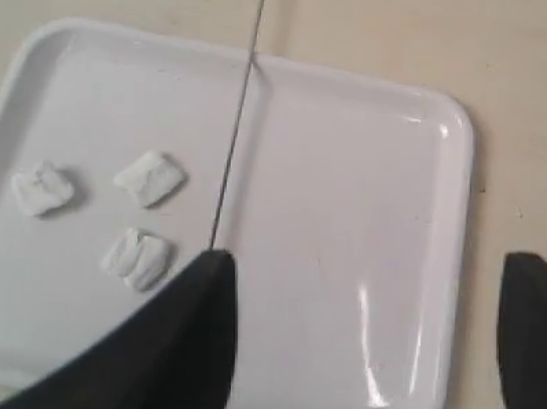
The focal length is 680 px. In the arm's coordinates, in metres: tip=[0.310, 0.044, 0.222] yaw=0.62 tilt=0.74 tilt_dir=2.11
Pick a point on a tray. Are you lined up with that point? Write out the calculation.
Tray: pixel (341, 227)
Spot straight below the gripper: (327, 361)
Gap right in the picture: about 0.005 m
Gap up in the picture: about 0.070 m
Picture right, in the arm's axes = (cos(yaw), sin(yaw)) = (cos(0.62), sin(0.62)) = (0.814, 0.581)
Picture up, in the arm's axes = (-sin(yaw), cos(yaw)) = (-0.581, 0.814)
Move = gap right * picture right + gap up * picture up = 0.005 * (0.814, 0.581) + 0.070 * (-0.581, 0.814) = (-0.037, 0.060) m
New position = tip + move = (0.310, 0.044) + (-0.037, 0.060) = (0.273, 0.104) m
Length of the move = sqrt((-0.037)^2 + 0.060^2) = 0.070 m
Lined up (within 0.02 m)? 0.070 >= 0.02, so no
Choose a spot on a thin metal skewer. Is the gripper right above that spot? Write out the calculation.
Thin metal skewer: pixel (256, 30)
Spot straight below the gripper: (327, 361)
Gap right in the picture: about -0.051 m
Gap up in the picture: about 0.194 m
Picture right, in the arm's axes = (cos(yaw), sin(yaw)) = (cos(0.62), sin(0.62)) = (0.814, 0.581)
Picture up, in the arm's axes = (-sin(yaw), cos(yaw)) = (-0.581, 0.814)
Move = gap right * picture right + gap up * picture up = -0.051 * (0.814, 0.581) + 0.194 * (-0.581, 0.814) = (-0.154, 0.128) m
New position = tip + move = (0.310, 0.044) + (-0.154, 0.128) = (0.156, 0.172) m
Length of the move = sqrt((-0.154)^2 + 0.128^2) = 0.200 m
Lined up (within 0.02 m)? 0.200 >= 0.02, so no
